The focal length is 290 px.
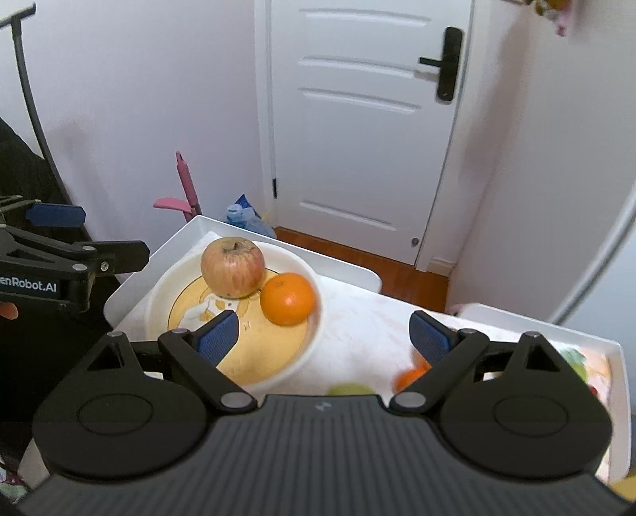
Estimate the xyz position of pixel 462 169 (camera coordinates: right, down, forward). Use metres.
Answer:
(0.549, -0.290, 1.033)

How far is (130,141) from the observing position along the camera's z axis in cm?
67.0

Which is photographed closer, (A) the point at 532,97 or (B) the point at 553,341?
(B) the point at 553,341

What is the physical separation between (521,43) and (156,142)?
1227 mm

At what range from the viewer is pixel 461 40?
72.5cm

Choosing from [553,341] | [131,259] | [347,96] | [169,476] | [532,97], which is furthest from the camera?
[347,96]

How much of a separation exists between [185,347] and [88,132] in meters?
0.765

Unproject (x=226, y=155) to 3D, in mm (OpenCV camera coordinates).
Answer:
(-381, -360, 1121)

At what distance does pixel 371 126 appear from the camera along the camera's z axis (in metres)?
1.078

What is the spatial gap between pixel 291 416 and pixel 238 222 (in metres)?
0.942

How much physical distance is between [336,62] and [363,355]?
1.043m

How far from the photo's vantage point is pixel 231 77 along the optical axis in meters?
0.966

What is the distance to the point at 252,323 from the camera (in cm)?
31.3

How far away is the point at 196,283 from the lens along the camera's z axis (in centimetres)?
34.5

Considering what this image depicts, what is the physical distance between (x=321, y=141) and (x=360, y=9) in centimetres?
58.6

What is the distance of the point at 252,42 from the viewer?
0.979 m

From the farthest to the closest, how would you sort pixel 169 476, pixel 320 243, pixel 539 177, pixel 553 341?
pixel 320 243
pixel 539 177
pixel 553 341
pixel 169 476

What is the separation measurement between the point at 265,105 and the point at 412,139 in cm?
63.2

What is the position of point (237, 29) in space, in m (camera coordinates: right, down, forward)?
(-0.316, -0.813, 0.873)

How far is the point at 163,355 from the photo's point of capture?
7.8 cm

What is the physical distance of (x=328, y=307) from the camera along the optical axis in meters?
0.339

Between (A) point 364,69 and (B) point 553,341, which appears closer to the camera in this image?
(B) point 553,341

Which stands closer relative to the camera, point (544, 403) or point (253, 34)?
point (544, 403)
